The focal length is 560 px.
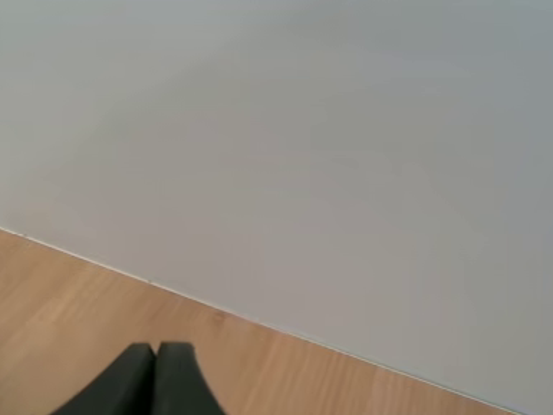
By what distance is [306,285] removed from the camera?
418 millimetres

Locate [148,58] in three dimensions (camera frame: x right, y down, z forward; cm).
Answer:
(-8.5, -9.9, 36.2)

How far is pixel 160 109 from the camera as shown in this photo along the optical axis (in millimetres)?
381

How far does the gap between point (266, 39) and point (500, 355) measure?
26.0 centimetres

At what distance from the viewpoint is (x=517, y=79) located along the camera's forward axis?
11.58 inches

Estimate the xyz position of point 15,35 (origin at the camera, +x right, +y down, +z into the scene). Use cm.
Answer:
(-19.1, -12.6, 39.1)

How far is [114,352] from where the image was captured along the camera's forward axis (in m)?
0.416

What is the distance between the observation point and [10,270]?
47.5 cm

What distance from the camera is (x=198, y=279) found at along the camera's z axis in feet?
1.500

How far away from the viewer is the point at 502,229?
340 mm

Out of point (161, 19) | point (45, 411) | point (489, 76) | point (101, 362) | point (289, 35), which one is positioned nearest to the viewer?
point (489, 76)

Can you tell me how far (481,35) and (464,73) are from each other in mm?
21

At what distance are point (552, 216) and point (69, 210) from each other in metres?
0.365

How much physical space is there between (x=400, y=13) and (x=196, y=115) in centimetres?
14.6

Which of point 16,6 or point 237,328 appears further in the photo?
point 237,328

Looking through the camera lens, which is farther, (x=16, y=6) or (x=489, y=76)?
(x=16, y=6)

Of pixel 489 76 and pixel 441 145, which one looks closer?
pixel 489 76

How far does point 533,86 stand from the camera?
293 mm

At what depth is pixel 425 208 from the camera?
13.82 inches

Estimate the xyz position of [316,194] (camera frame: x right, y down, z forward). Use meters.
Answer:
(0.026, -0.008, 0.373)

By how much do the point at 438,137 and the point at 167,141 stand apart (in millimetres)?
183

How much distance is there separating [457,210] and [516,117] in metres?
0.066

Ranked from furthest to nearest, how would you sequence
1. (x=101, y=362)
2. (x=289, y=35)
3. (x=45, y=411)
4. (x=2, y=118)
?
(x=2, y=118) > (x=101, y=362) > (x=45, y=411) > (x=289, y=35)
